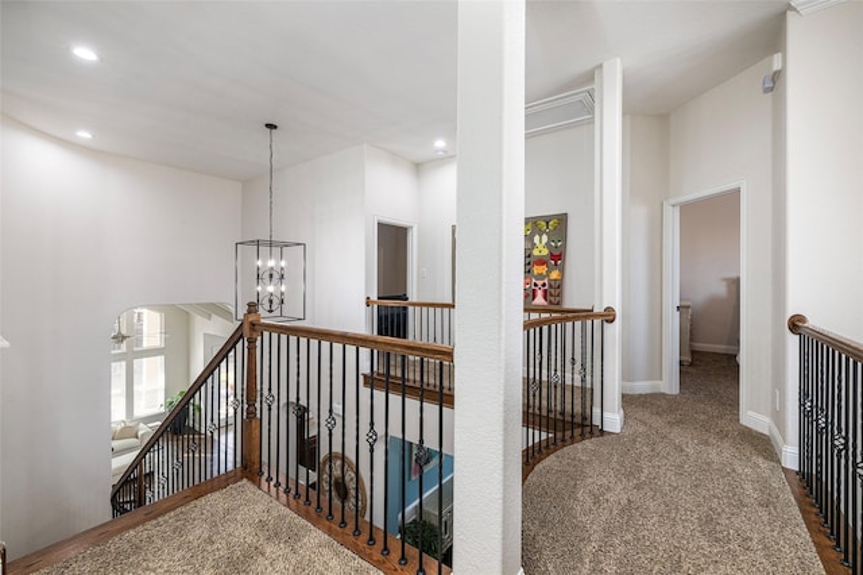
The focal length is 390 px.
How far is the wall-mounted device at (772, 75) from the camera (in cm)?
280.7
